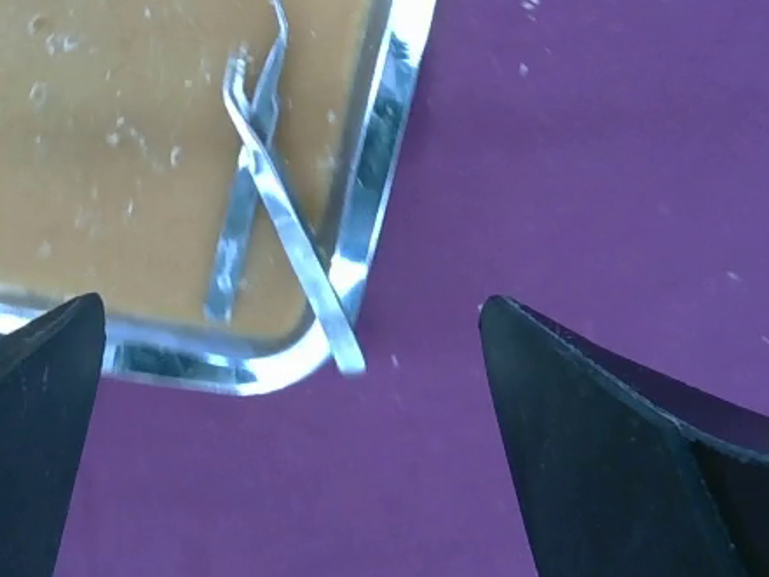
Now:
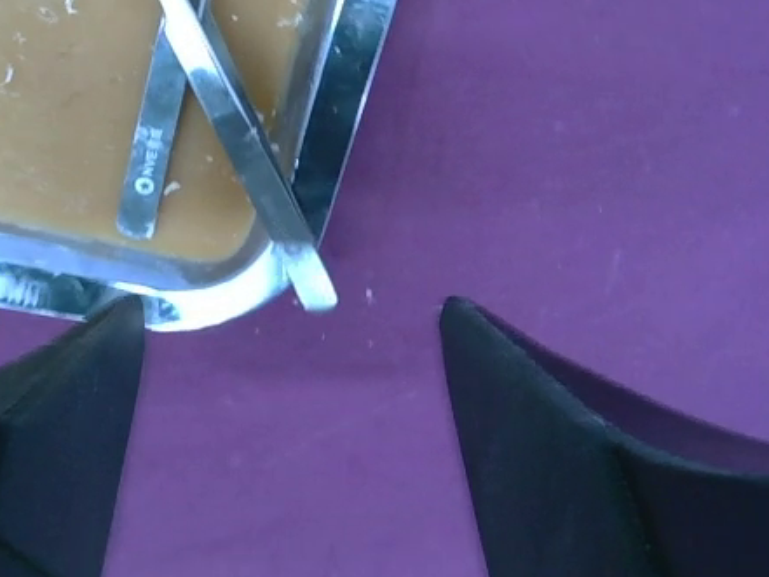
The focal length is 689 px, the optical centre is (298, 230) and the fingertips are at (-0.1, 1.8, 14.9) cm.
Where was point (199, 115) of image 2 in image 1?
[264, 228]
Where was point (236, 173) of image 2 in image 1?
[292, 269]
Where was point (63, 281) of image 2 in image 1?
[167, 358]
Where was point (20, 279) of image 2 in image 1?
[134, 357]
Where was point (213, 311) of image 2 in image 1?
[276, 377]
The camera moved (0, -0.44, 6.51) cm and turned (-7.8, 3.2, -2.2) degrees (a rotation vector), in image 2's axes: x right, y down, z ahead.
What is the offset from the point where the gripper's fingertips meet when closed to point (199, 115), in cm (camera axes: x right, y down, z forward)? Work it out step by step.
Match in image 1: (264, 228)
Lens distortion: small
Corrected for the turn = (264, 228) rotated by (7.8, -3.2, 2.2) degrees = (227, 131)
Shift in x = 227 − 199 = 28 px
Pixels from centre = 227 − 298 = -71 px
Depth = (focal length × move right − pixels from centre × move ahead) / shift = (689 × 0 − (-71) × 6.51) / 28 = (0 − (-462.21)) / 28 = 462.21 / 28 = 16.5 cm
Right of the camera = (x − centre x) × depth / focal length = (199 − 298) × 16.5 / 689 = -2.4 cm
Down from the camera = (y − centre y) × depth / focal length = (115 − 230) × 16.5 / 689 = -2.8 cm
Offset = (right, down, depth) − fingertips = (-2.4, -2.8, 16.5) − (-0.1, 1.8, 14.9) = (-2.3, -4.6, 1.6) cm
Would the fingertips close on that exact spot? no
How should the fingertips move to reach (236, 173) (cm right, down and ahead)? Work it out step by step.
Match in image 1: (292, 269)
Lens distortion: small
Corrected for the turn = (292, 269) rotated by (7.8, -3.2, 2.2) degrees = (254, 174)
Shift in x = 254 − 236 = 18 px
Pixels from centre = 254 − 298 = -44 px
Depth = (focal length × move right − pixels from centre × move ahead) / shift = (689 × 0 − (-44) × 6.51) / 18 = (0 − (-286.44)) / 18 = 286.44 / 18 = 15.9 cm
Right of the camera = (x − centre x) × depth / focal length = (236 − 298) × 15.9 / 689 = -1.4 cm
Down from the camera = (y − centre y) × depth / focal length = (173 − 230) × 15.9 / 689 = -1.3 cm
Offset = (right, down, depth) − fingertips = (-1.4, -1.3, 15.9) − (-0.1, 1.8, 14.9) = (-1.3, -3.1, 1.0) cm
Would the fingertips close on that exact spot? no
